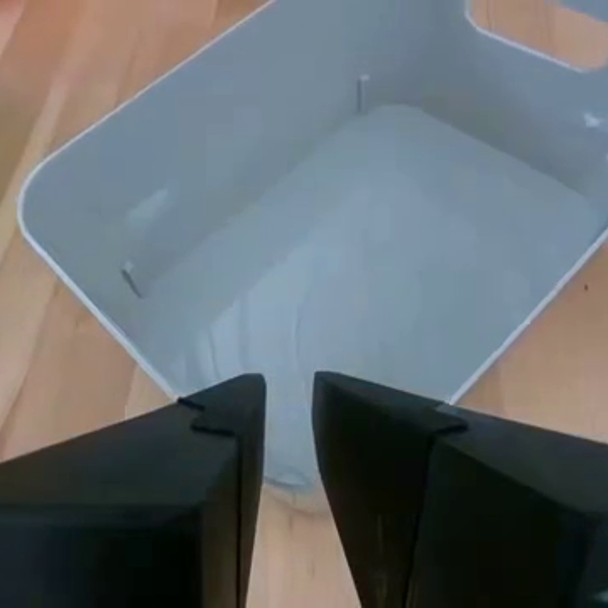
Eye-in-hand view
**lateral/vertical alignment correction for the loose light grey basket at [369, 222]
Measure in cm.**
4.9 cm right and 0.8 cm up

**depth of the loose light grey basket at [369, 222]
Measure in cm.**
25.1 cm

